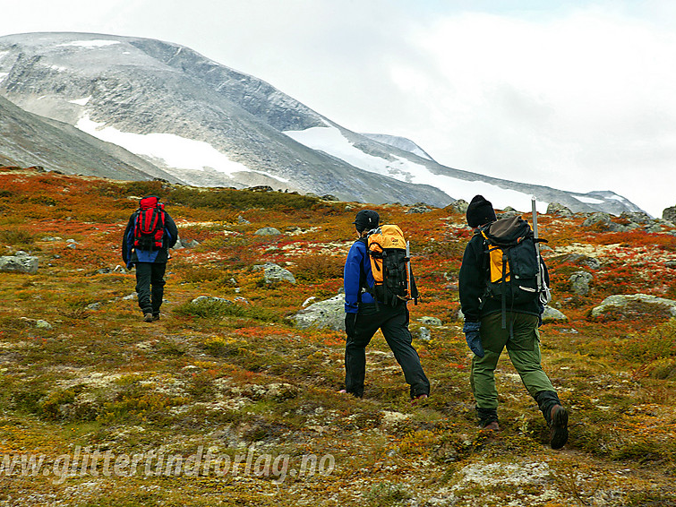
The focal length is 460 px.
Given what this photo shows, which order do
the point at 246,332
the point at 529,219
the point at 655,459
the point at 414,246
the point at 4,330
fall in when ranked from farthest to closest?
the point at 529,219 > the point at 414,246 > the point at 246,332 > the point at 4,330 > the point at 655,459

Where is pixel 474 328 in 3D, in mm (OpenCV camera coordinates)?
(1635, 901, 5602)

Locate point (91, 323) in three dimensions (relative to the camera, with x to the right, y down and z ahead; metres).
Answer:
(-5.38, 1.53, 9.85)

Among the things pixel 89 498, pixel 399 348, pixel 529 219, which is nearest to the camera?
pixel 89 498

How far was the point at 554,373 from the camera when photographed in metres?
7.96

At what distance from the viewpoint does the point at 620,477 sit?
4.17m

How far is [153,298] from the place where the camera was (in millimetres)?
11054

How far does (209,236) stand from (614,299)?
22.7 metres

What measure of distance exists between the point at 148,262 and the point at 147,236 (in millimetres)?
594

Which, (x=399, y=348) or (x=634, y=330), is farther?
(x=634, y=330)

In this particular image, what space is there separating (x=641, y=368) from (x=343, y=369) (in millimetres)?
5096

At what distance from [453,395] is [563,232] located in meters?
29.6

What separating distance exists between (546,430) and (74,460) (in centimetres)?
506

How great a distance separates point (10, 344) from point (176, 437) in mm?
4642

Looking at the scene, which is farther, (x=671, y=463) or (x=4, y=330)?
(x=4, y=330)

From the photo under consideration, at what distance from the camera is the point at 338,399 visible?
650cm

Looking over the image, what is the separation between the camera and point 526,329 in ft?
18.1

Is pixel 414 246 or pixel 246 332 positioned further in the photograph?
pixel 414 246

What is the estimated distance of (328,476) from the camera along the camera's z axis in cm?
446

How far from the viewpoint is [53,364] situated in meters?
7.23

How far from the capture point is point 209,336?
9843 millimetres

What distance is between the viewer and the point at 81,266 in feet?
63.3

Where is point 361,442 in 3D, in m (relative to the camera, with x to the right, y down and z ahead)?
(0.26, 2.15, 5.24)
